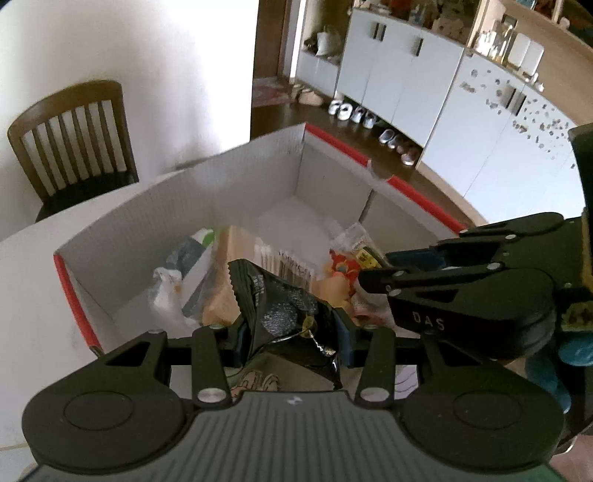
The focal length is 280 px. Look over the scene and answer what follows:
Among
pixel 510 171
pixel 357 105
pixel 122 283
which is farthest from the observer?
pixel 357 105

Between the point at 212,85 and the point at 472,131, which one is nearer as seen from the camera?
the point at 212,85

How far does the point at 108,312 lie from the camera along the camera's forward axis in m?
0.225

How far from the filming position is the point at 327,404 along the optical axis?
0.184ft

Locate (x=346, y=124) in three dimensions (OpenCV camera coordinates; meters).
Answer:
(0.441, -1.007, 2.111)

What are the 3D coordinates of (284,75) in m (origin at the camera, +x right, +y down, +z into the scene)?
(-0.095, -1.815, 2.557)

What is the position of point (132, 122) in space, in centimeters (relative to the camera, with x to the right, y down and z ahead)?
(-58.4, -44.9, 81.1)

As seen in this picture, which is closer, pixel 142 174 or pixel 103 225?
pixel 103 225

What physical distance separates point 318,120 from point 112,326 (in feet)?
7.253

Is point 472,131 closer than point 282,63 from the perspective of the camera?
Yes

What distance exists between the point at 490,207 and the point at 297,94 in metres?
1.832

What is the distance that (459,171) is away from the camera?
58.86 inches

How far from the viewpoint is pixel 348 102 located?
2132 mm

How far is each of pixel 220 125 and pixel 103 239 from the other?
39.95 inches

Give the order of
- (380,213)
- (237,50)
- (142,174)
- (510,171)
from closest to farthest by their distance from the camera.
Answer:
(380,213), (237,50), (142,174), (510,171)

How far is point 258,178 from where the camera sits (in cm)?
28.8

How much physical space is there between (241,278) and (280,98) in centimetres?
252.5

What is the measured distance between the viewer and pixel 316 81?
2.288 m

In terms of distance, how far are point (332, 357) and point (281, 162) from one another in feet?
0.742

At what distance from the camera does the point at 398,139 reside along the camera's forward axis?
188.3 cm

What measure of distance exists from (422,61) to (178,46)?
4.862 feet

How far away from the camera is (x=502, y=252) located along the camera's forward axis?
0.123 meters

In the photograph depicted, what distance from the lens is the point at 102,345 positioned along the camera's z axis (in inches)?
5.20
